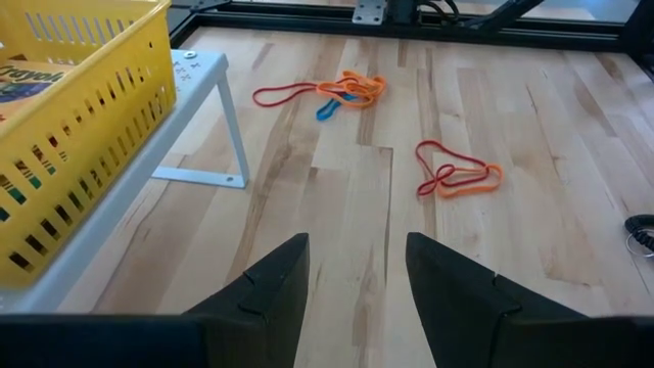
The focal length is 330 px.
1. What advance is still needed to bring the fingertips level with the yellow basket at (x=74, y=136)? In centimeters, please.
About 2.9 centimeters along the axis.
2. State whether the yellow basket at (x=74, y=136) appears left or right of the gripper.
Left, judging by the image.
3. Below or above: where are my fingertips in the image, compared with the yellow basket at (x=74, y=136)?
The fingertips appear below the yellow basket at (x=74, y=136) in the image.
